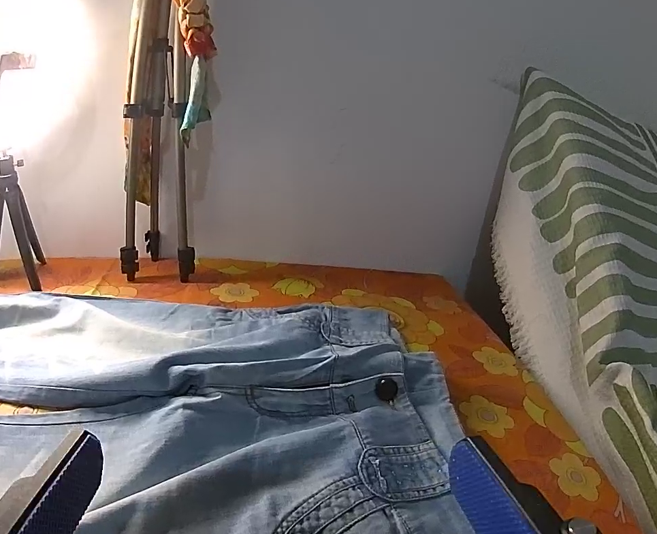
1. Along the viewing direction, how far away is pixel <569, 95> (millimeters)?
The camera is 577 mm from pixel <569, 95>.
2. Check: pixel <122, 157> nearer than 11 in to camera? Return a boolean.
False
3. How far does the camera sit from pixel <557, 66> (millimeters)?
It's 630 mm away.
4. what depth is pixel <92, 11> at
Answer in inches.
Depth: 18.6 in.
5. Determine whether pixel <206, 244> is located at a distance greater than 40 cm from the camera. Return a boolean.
True
